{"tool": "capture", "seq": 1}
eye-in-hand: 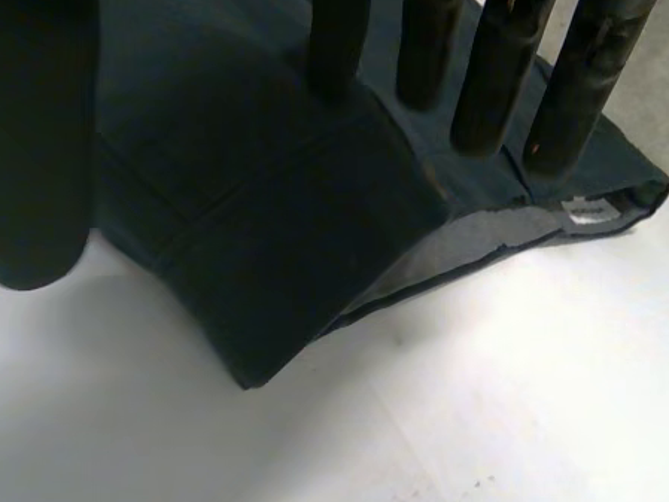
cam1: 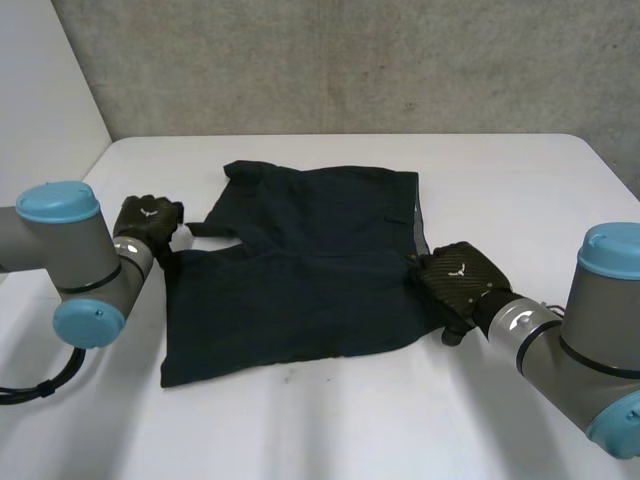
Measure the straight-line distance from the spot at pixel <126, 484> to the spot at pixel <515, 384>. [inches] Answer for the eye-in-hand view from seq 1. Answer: around 5.8 inches
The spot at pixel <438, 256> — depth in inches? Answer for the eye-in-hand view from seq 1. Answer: around 9.7 inches
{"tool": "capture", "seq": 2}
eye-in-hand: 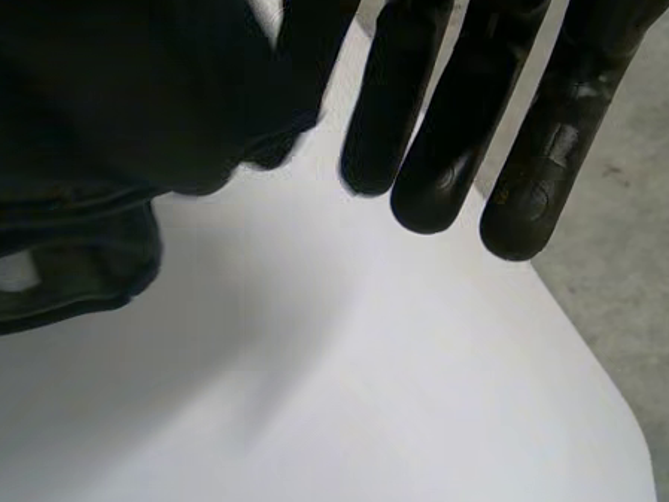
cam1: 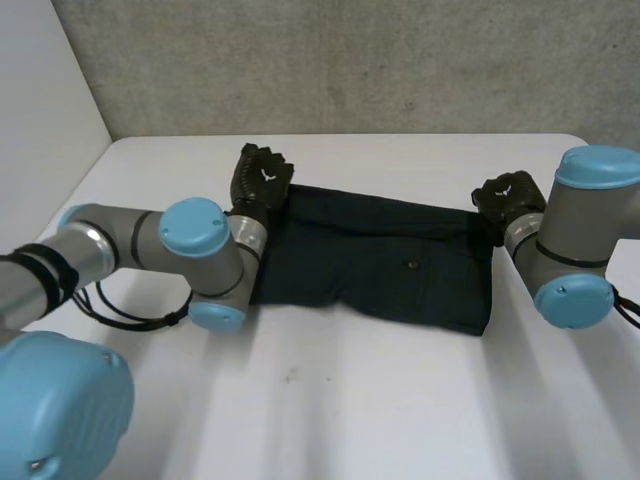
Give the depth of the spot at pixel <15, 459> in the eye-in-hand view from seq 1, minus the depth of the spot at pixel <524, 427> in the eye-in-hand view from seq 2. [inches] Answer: -9.7 inches
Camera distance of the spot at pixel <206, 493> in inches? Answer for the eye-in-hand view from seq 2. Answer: around 6.7 inches
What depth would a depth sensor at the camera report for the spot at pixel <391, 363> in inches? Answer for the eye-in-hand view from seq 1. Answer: around 7.6 inches
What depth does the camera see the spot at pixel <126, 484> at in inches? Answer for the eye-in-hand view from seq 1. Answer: around 5.0 inches
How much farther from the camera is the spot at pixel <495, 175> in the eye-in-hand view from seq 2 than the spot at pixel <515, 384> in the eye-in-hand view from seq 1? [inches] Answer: 13.3 inches
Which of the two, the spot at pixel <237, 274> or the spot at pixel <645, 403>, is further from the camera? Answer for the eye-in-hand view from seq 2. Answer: the spot at pixel <645, 403>
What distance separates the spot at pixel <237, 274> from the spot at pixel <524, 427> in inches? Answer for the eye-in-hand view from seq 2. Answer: around 9.2 inches
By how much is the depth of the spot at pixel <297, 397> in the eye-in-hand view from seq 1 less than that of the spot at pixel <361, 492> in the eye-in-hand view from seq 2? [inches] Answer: 2.3 inches
